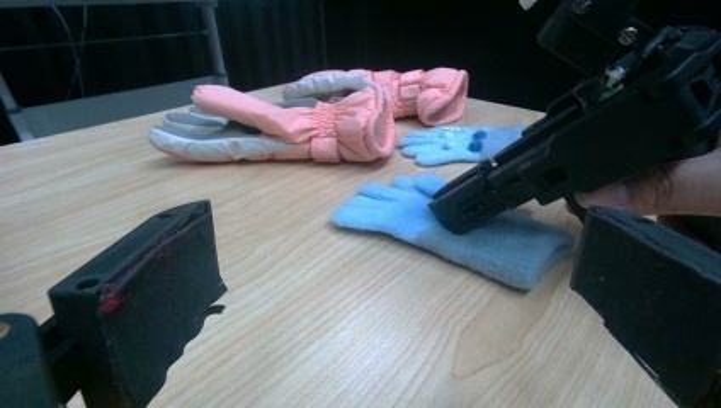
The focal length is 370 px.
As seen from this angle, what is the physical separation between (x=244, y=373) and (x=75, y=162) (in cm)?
30.3

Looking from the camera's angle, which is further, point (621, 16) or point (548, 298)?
point (548, 298)

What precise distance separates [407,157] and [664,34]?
0.21 metres

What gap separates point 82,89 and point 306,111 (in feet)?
5.03

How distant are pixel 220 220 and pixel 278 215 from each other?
0.125 feet

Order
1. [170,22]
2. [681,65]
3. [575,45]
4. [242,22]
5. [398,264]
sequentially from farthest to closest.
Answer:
1. [242,22]
2. [170,22]
3. [398,264]
4. [575,45]
5. [681,65]

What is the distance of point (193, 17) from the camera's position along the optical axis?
4.974 feet

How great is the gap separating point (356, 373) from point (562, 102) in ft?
0.57

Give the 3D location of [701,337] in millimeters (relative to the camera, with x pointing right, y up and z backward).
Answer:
(56, -22, -61)

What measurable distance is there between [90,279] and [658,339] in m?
0.10

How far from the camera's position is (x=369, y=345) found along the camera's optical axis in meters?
0.16

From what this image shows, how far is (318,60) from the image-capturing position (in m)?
1.84

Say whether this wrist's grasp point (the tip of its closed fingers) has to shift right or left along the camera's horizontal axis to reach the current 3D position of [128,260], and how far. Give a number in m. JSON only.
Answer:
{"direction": "left", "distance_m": 0.051}

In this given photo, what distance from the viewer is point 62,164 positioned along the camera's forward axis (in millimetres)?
332

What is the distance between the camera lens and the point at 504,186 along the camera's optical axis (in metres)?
0.18

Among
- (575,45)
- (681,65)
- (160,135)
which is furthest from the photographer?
(160,135)

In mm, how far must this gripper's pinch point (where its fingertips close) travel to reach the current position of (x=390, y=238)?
113

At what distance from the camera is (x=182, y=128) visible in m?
0.32

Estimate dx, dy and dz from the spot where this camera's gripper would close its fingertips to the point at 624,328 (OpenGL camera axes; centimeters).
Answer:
(4.4, -1.8, 4.0)

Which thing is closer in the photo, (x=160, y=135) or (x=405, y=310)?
(x=405, y=310)

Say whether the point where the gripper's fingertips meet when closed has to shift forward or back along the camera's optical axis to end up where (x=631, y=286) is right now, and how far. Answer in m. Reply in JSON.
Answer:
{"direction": "back", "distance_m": 0.042}

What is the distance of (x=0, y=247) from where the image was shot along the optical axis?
0.22 metres

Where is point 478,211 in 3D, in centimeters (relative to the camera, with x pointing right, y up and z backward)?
(6.4, -0.4, -20.0)

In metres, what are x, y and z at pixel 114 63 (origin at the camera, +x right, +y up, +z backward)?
(-0.959, 0.550, -1.428)

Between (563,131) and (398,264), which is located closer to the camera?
(563,131)

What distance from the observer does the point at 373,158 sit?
11.94 inches

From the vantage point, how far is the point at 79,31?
4.346 ft
